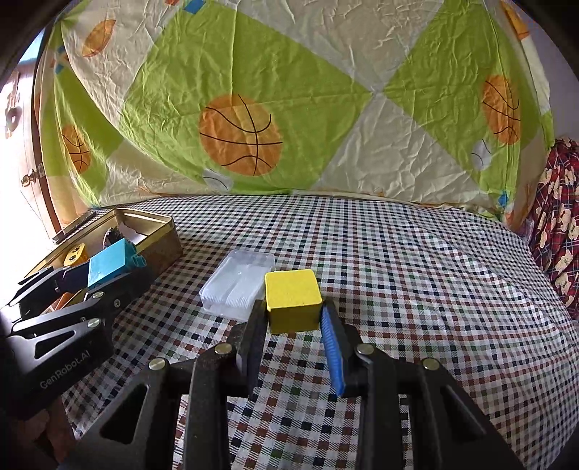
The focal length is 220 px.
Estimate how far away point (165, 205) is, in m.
0.43
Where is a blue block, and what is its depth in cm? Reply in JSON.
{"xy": [119, 258], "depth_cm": 11.8}
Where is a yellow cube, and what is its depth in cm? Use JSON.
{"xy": [292, 293], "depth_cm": 11.7}
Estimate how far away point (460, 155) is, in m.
0.31
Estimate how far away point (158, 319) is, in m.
0.18
